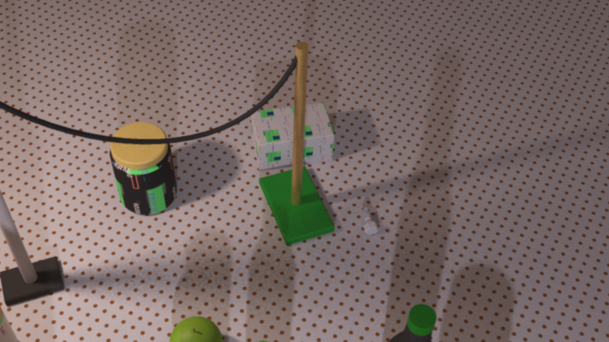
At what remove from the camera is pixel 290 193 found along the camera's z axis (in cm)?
125.2

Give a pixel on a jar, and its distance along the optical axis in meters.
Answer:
(143, 169), 1.153 meters

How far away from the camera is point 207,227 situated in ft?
4.020

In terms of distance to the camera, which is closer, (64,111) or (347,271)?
(347,271)

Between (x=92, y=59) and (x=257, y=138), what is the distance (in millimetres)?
385

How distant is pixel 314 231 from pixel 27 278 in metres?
0.411

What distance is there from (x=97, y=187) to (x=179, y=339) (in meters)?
0.334

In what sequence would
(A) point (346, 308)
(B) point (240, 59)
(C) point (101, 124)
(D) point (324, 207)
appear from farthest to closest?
(B) point (240, 59)
(C) point (101, 124)
(D) point (324, 207)
(A) point (346, 308)

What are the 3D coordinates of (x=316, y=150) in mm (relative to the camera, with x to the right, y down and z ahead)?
(18, -32, 1285)

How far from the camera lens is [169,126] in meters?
1.350

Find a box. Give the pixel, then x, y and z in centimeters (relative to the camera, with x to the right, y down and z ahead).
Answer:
(279, 136), at (-3.8, -5.4, 125.9)

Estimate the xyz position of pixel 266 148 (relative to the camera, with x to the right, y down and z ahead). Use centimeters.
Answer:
(-5.8, -3.5, 125.5)

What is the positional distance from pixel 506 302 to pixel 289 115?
0.436 m

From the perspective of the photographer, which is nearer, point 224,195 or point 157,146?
point 157,146

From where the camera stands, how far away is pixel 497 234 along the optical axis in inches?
48.58

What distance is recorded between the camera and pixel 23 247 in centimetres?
108.2

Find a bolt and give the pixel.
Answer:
(369, 222)

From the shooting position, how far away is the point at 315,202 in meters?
1.243

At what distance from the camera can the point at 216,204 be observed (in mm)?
1253

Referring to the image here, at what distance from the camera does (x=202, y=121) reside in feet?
4.458
